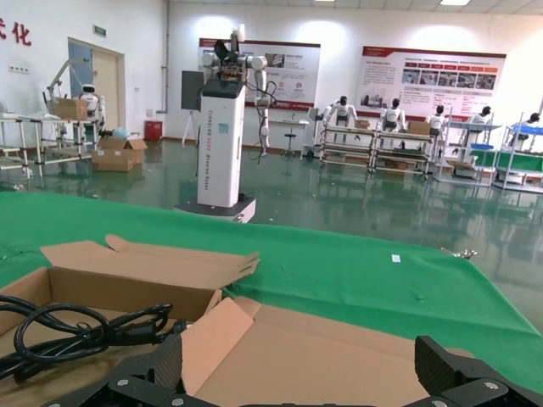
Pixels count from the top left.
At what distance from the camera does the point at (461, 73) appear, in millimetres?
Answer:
5899 millimetres.
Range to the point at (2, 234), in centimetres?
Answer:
66.3 centimetres.
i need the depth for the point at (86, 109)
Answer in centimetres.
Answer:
482.0 centimetres.
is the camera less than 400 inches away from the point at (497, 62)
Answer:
Yes.
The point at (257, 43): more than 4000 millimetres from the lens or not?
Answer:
Yes.
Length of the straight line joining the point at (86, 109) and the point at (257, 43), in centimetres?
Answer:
331.4 centimetres.
